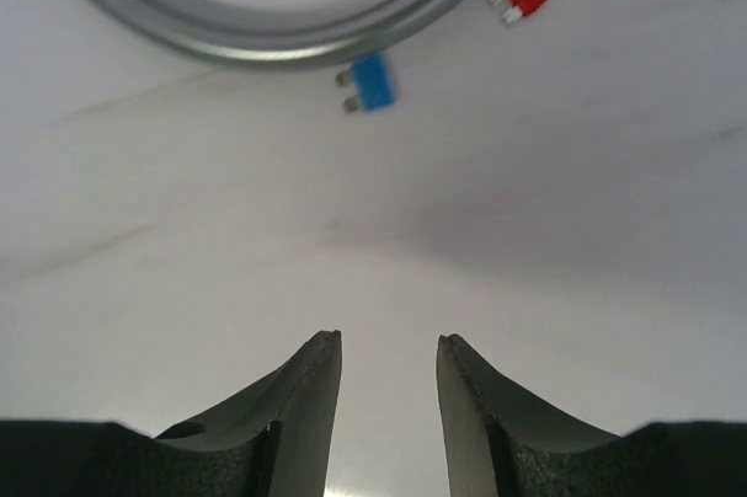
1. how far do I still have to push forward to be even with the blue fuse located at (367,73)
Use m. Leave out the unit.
0.097
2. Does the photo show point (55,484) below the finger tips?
yes
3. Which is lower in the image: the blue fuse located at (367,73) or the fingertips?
the fingertips
